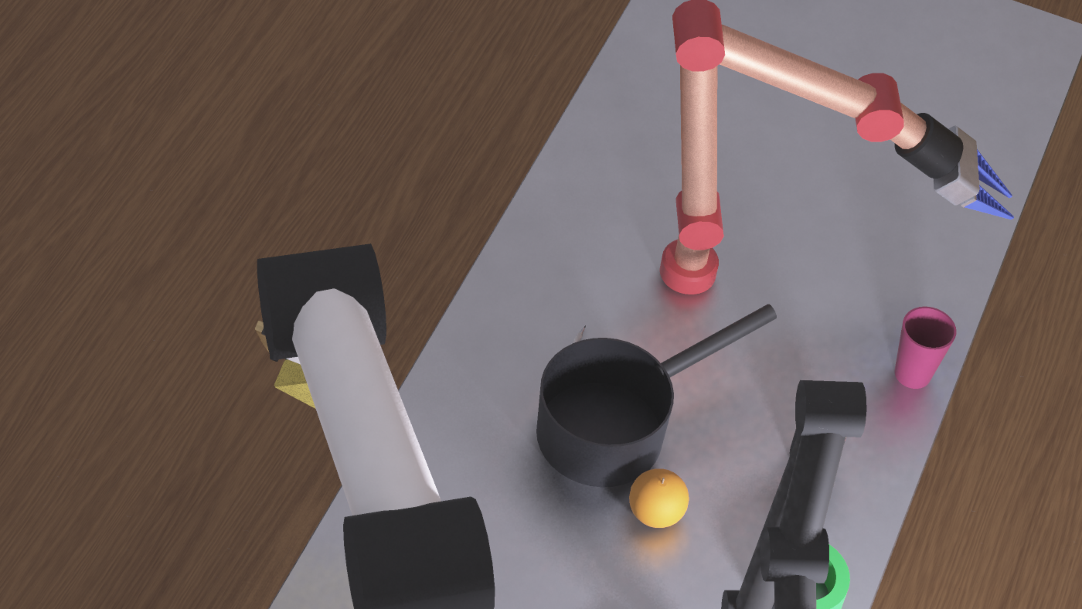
* **width of the cup seen at (923, 345):** 0.06 m
* **max dimension of the cup seen at (923, 345):** 0.11 m
* **the pot seen at (617, 403) depth from viewpoint:** 2.82 m
* **the pot seen at (617, 403) to the cup seen at (923, 345) dist:** 0.41 m
